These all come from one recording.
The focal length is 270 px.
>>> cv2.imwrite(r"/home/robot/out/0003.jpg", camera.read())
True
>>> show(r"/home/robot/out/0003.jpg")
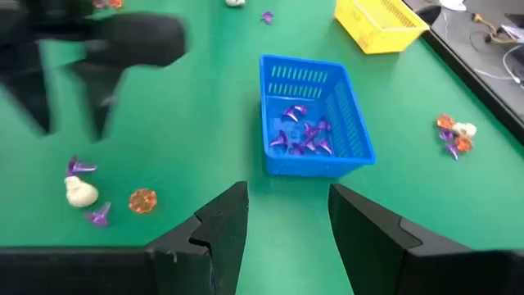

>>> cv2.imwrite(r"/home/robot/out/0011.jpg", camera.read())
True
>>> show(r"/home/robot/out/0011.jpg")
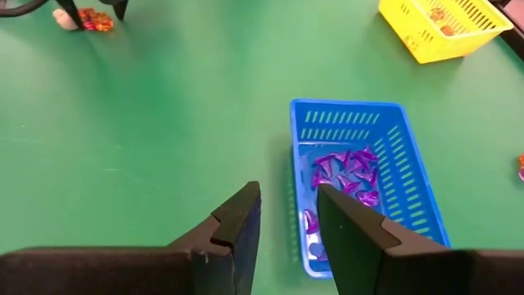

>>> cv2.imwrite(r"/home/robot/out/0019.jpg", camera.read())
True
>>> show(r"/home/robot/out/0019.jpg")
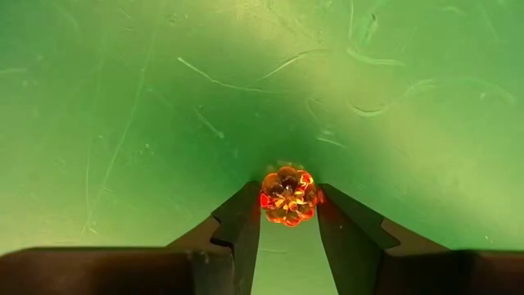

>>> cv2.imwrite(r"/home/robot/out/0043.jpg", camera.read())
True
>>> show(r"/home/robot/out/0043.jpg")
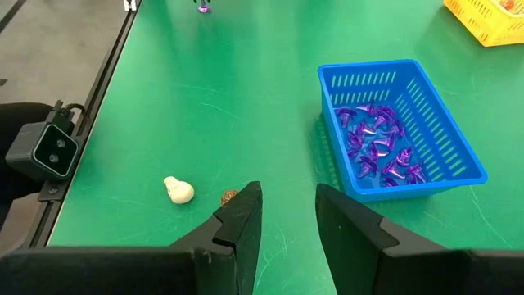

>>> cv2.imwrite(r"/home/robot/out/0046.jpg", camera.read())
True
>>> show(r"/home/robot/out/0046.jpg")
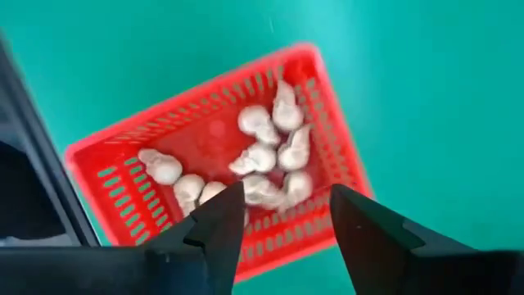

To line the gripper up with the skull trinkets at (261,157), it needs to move 13 mm to the left.
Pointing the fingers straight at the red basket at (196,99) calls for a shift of 45 mm to the left and 32 mm up.
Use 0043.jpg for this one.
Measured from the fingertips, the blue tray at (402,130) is 250 mm away.
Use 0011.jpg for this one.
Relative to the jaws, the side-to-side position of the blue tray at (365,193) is 90 mm to the right.
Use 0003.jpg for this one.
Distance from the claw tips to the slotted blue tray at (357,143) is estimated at 203 mm.
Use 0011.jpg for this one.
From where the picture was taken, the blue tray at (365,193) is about 267 mm away.
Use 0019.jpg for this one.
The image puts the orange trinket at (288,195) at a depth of 96 mm.
